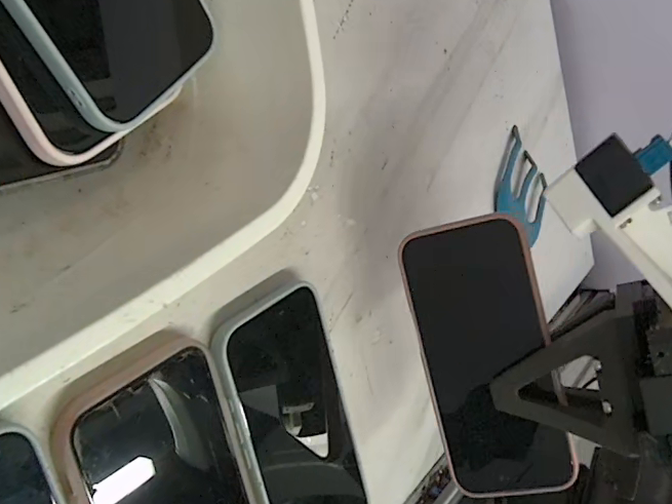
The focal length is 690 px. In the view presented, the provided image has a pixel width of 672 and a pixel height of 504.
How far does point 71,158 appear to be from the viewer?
27.3 cm

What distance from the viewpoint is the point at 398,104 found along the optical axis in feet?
1.583

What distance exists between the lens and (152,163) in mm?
319

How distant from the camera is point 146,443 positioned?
0.314 m

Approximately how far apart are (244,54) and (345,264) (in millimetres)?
158

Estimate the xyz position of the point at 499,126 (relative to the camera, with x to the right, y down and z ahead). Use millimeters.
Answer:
(146, -105, 600)

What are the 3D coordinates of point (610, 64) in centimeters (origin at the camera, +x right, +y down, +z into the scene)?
(29.0, -18.5, 69.6)

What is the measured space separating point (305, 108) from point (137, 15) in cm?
7.5

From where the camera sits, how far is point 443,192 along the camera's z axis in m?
0.524

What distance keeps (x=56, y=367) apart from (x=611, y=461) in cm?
40.7

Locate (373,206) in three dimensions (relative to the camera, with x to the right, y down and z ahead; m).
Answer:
(0.026, -0.029, 0.456)

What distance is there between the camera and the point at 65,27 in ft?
0.855

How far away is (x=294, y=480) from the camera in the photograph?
38.4cm

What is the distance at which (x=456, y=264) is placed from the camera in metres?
0.375

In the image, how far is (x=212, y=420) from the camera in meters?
0.342
